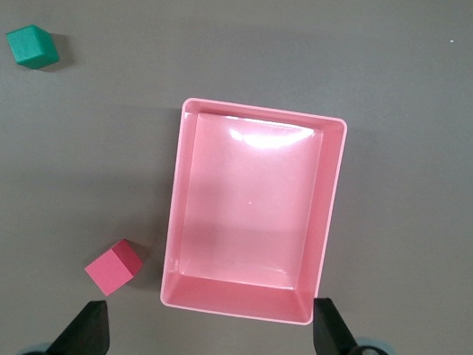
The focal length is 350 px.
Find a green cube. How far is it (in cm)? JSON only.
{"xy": [31, 42], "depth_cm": 54.3}
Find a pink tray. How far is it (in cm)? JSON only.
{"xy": [256, 176], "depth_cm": 60.6}
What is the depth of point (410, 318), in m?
0.631
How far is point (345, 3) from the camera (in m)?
0.566
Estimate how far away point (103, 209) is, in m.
0.623
